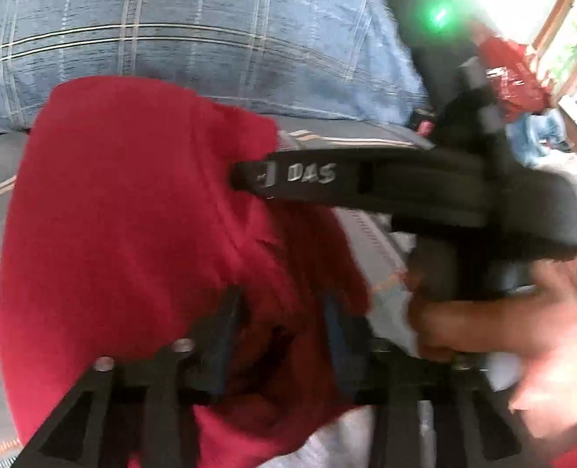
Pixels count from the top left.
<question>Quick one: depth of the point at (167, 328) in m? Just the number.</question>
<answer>0.094</answer>
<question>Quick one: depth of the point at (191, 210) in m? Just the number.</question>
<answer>0.119</answer>
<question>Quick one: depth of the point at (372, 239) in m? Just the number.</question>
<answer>0.185</answer>
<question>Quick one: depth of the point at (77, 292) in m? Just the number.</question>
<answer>0.084</answer>
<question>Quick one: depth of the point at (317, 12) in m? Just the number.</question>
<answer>0.269</answer>
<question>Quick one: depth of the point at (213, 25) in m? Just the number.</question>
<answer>0.232</answer>
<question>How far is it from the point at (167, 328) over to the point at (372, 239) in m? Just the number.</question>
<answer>0.143</answer>
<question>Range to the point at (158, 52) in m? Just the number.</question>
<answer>0.223</answer>
